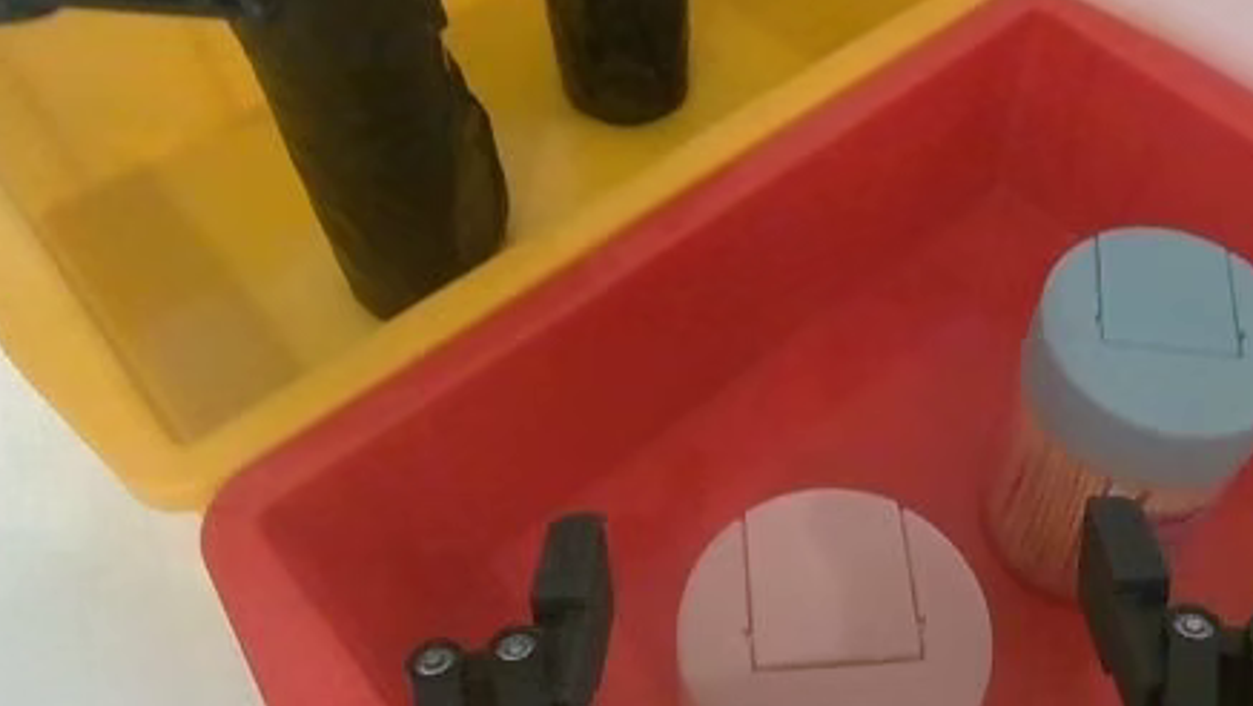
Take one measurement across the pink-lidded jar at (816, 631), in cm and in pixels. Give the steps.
Physical size ≈ 4.7 cm
Opposite edges: (678, 642), (987, 619)
Apparent size = √((987 - 678)² + (642 - 619)²) = 310 px
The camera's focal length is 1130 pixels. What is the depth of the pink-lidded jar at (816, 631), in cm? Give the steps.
Depth = focal length × physical size / apparent size = 1130 × 4.7 / 310 = 17.1 cm
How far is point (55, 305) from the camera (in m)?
0.220
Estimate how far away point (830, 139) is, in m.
0.258
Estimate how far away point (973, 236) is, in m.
0.318
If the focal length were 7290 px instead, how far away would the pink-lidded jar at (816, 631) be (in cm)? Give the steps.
Depth = focal length × physical size / apparent size = 7290 × 4.7 / 310 = 110.5 cm
